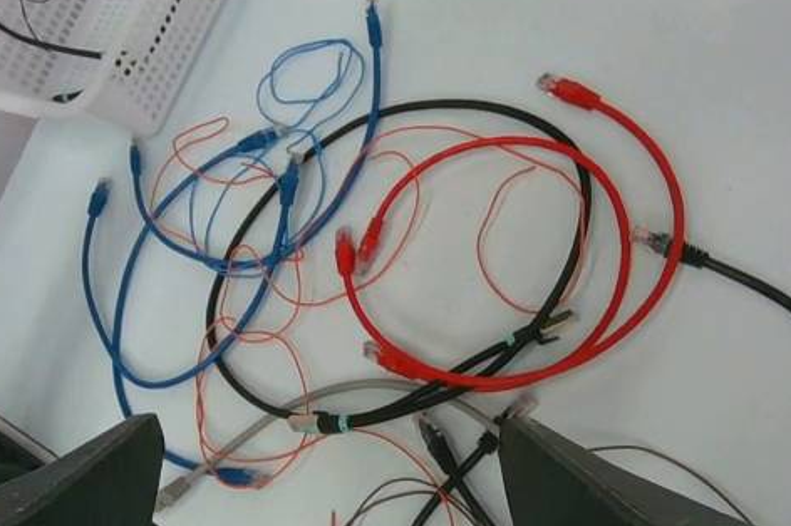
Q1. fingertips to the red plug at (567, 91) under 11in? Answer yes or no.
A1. no

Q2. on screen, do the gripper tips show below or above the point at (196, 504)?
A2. above

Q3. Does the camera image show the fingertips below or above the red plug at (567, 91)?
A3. below

